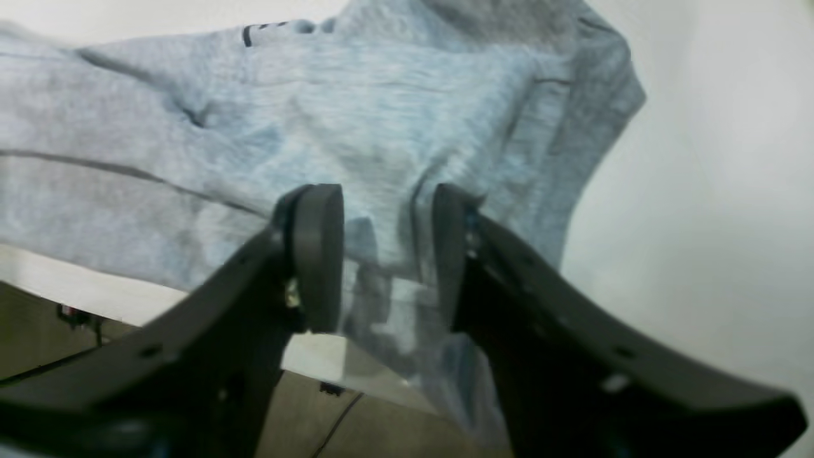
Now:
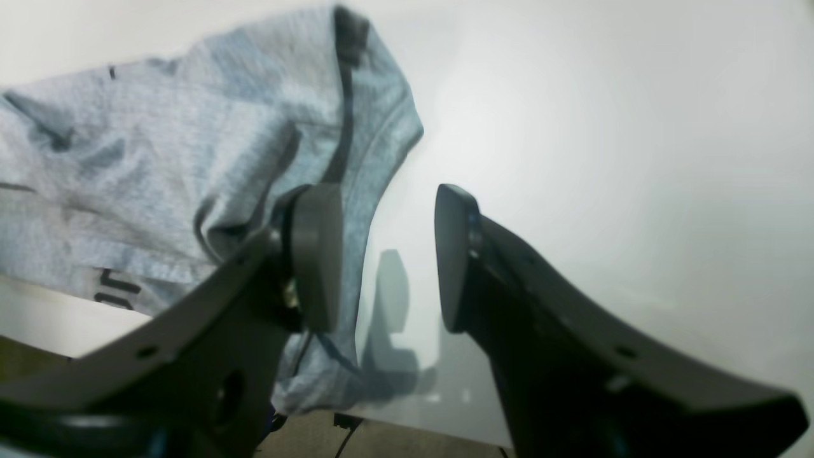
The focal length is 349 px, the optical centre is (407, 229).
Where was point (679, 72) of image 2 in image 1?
[754, 75]
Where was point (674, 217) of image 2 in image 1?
[723, 229]
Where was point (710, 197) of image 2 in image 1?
[764, 212]
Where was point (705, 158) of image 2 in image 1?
[766, 170]
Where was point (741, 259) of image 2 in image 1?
[784, 279]
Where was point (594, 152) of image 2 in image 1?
[650, 152]
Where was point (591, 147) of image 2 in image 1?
[647, 146]
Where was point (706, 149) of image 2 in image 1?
[769, 161]
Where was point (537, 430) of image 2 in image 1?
on the gripper
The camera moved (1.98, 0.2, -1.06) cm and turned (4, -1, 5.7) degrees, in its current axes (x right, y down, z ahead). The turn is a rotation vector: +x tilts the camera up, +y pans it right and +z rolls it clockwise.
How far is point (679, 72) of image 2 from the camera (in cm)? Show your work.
In image 1: (754, 75)
Lens distortion: small
With the camera's turn undone = (754, 75) rotated by (-4, 1, -5.7) degrees = (739, 68)
Parallax in x = 739 - 679 = 60 px
Pixels from centre = 739 - 407 = 332 px
Depth = (focal length * move right - pixels from centre * move ahead) / parallax = (349 * 1.98 - 332 * (-1.06)) / 60 = (691.02 - (-351.92)) / 60 = 1042.94 / 60 = 17.4 cm
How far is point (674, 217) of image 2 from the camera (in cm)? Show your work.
In image 1: (723, 229)
Lens distortion: small
With the camera's turn undone = (723, 229) rotated by (-4, 1, -5.7) degrees = (734, 221)
Parallax in x = 734 - 674 = 60 px
Pixels from centre = 734 - 407 = 327 px
Depth = (focal length * move right - pixels from centre * move ahead) / parallax = (349 * 1.98 - 327 * (-1.06)) / 60 = (691.02 - (-346.62)) / 60 = 1037.64 / 60 = 17.3 cm
